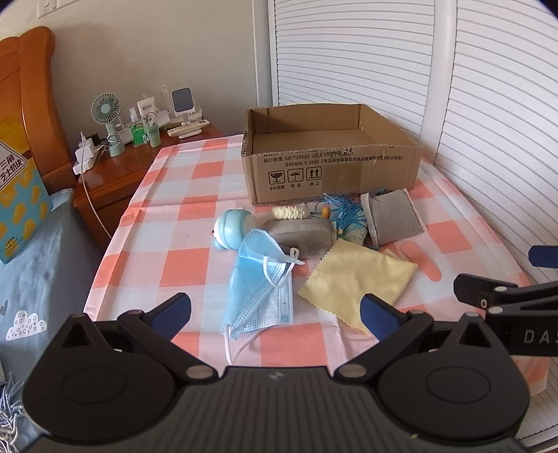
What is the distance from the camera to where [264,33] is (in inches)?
33.39

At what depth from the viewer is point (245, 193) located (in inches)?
15.30

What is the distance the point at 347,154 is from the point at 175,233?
248mm

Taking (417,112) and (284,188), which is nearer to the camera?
(284,188)

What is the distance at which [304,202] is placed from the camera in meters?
0.361

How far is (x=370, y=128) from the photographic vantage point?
487mm

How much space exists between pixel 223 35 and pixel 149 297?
1.027 m

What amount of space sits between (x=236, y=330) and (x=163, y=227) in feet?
0.655

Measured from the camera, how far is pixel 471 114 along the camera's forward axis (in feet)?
1.137

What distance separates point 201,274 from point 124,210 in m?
0.511

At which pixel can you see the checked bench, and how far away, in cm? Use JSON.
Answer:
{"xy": [181, 268], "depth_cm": 28.5}

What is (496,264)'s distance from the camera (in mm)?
246

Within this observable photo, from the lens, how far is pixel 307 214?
308 millimetres

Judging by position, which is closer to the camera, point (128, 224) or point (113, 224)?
point (128, 224)

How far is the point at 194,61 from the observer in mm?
825

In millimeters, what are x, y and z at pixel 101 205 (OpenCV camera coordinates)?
(-470, -77, 586)

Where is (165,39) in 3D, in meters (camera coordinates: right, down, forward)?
(-0.416, -0.733, 0.709)

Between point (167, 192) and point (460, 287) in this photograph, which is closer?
point (460, 287)
